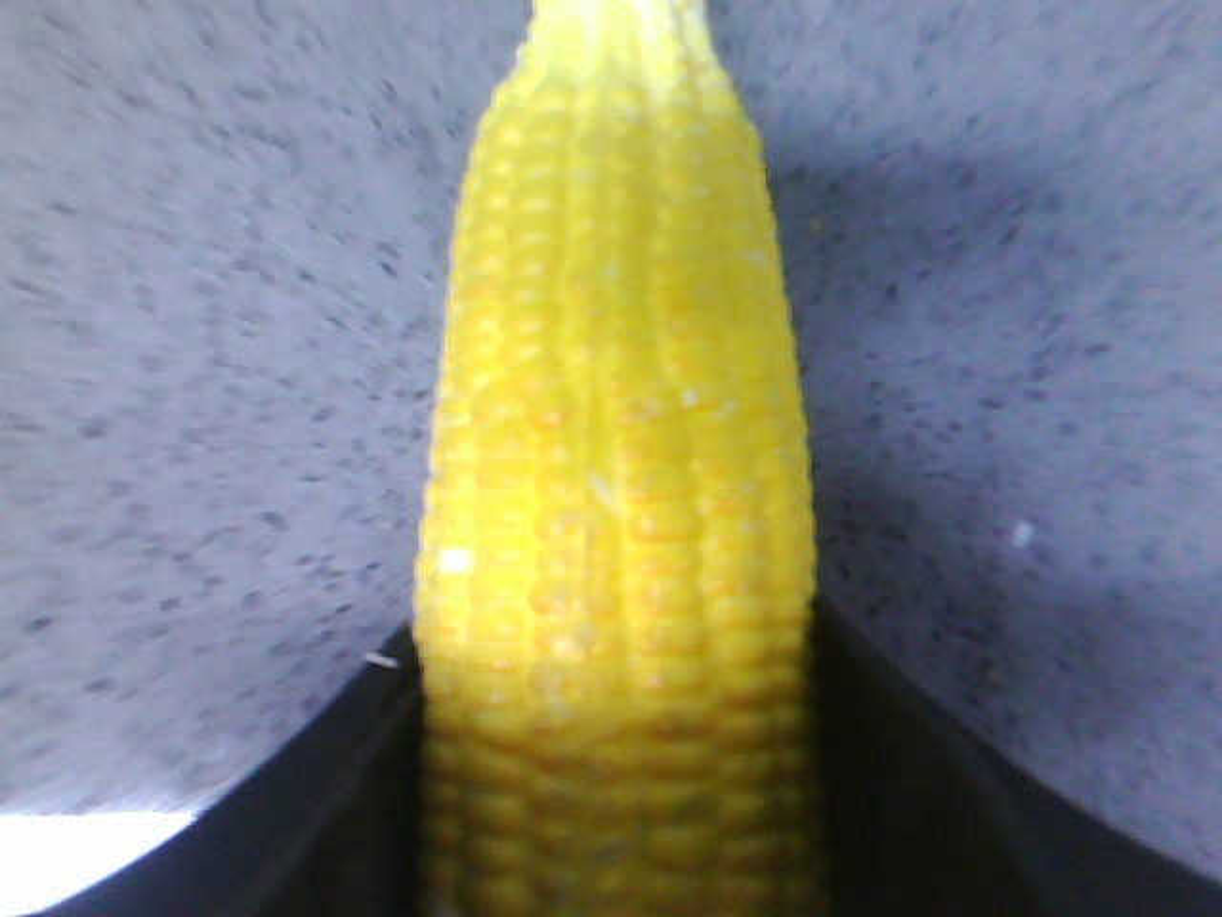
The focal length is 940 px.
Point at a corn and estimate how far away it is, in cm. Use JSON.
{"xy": [617, 562], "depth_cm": 9.0}
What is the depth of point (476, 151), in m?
0.116
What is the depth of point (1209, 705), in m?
0.164
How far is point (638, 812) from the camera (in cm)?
8.6
